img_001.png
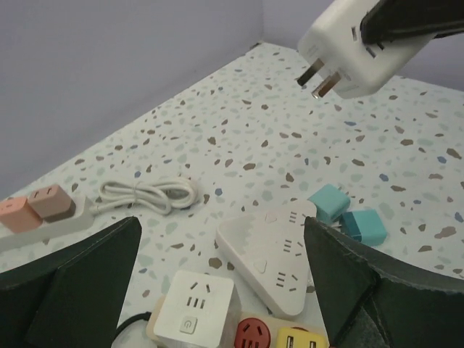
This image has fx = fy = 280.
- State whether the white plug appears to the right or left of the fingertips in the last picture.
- right
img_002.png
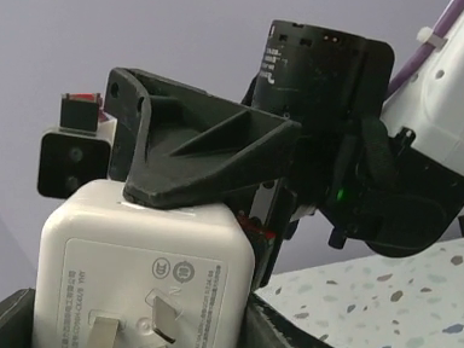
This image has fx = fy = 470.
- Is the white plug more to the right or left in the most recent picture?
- left
